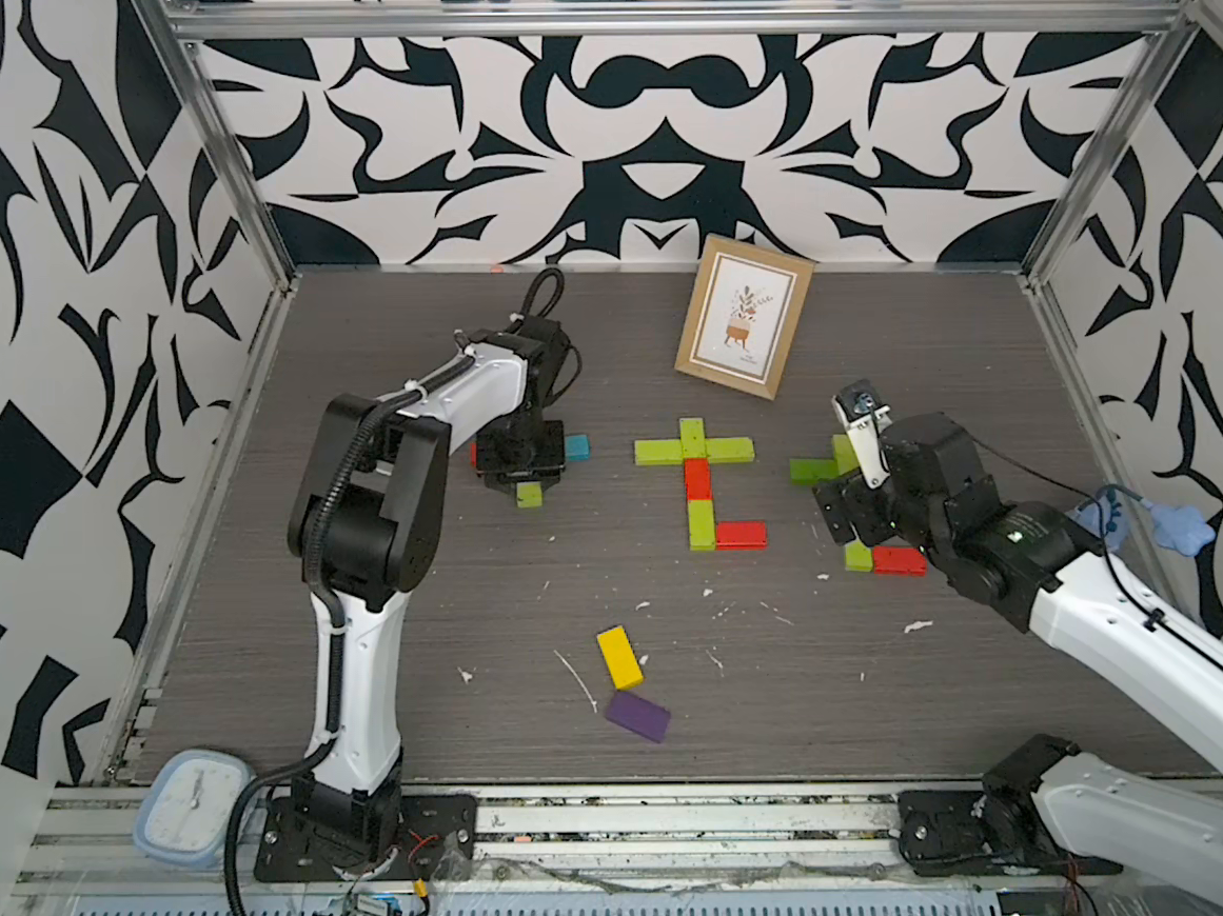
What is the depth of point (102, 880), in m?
0.735
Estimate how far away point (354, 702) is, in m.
0.607
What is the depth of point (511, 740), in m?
0.817
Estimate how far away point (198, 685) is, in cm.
85.8
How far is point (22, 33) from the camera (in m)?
0.739
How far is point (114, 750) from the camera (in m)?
0.853
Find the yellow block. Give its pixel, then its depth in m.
(618, 653), 0.857 m
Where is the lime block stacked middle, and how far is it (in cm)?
(694, 440), 102.5 cm
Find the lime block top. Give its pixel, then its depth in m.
(647, 453), 1.011 m
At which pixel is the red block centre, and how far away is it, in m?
(697, 475), 0.997 m
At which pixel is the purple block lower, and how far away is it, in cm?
(633, 711), 83.6 cm
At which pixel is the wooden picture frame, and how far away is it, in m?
(745, 309), 1.055 m
